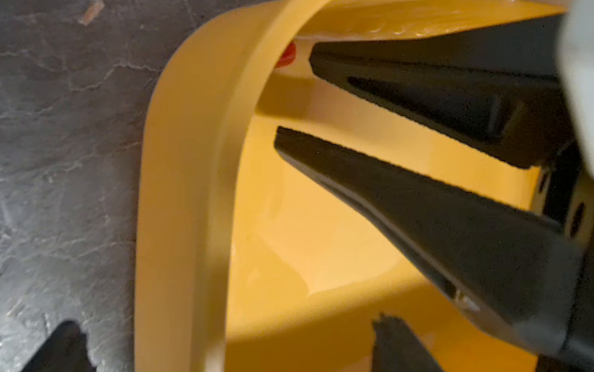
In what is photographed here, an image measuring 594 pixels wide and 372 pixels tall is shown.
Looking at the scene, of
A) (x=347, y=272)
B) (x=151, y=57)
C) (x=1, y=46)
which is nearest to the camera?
(x=1, y=46)

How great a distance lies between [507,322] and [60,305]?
115mm

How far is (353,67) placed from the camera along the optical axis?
15.0 cm

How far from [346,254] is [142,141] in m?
0.101

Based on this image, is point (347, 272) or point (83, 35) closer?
point (83, 35)

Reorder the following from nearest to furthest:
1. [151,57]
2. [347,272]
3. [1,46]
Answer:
[1,46] < [151,57] < [347,272]

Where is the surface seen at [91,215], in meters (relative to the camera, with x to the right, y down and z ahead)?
(-0.062, 0.008, 0.145)

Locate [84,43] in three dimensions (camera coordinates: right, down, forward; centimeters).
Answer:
(-6.1, -3.8, 13.0)

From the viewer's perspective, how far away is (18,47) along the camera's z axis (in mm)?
119

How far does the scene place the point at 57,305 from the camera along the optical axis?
0.145 metres

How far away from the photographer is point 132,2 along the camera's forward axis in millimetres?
136

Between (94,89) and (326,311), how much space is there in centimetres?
12.6

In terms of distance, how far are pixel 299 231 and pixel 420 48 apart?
0.084 m

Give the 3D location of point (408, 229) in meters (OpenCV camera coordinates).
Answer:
(0.025, 0.008, 0.126)

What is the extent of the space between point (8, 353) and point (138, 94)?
0.076 m

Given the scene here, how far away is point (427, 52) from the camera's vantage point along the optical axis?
0.136 meters

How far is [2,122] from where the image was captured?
0.399 ft

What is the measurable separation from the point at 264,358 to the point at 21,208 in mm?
105

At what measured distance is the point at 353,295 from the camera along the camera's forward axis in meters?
0.225

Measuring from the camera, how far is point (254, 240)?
0.602ft

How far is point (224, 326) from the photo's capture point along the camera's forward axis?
103 millimetres
